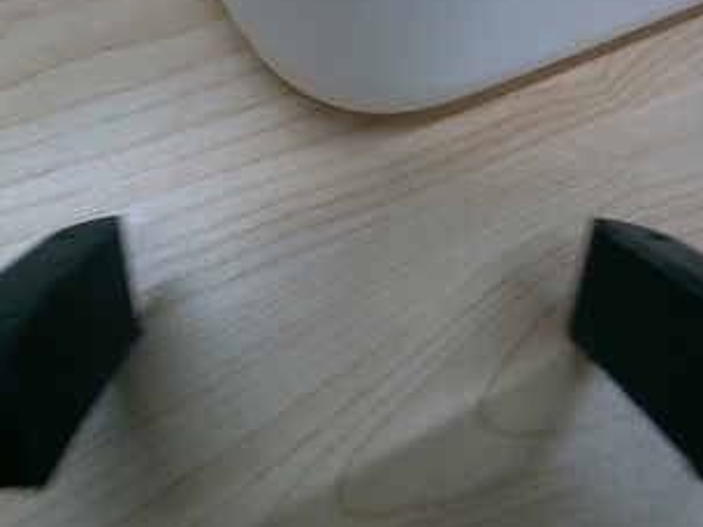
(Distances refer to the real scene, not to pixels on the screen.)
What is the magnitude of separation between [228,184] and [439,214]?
0.151 ft

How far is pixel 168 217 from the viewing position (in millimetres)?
103

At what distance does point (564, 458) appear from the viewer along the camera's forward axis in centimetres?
9.3

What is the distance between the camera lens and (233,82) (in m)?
0.12

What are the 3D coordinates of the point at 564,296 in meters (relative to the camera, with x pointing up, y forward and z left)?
(-0.007, 0.105, -0.043)

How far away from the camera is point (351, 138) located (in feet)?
0.38

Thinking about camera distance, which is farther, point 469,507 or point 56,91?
point 56,91

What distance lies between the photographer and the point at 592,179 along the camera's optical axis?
0.12 meters

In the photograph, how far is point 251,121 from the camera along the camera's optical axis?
4.48 inches

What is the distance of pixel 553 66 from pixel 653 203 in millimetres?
41

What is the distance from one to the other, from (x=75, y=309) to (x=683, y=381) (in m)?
0.08

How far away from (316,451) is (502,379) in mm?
37

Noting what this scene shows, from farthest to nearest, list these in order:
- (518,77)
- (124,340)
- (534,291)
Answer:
(518,77)
(534,291)
(124,340)

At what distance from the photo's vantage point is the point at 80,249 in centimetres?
7.1

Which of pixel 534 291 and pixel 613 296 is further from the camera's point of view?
pixel 534 291

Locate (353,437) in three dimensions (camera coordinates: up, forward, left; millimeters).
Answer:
(-31, 91, 0)

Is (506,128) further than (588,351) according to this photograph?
Yes

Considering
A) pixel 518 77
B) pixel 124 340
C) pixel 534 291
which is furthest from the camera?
pixel 518 77

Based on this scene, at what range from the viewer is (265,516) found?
0.09 metres

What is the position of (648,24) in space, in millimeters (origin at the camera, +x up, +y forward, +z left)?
(62, 134, -77)

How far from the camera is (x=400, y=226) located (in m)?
0.11

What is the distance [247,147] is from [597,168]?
79mm
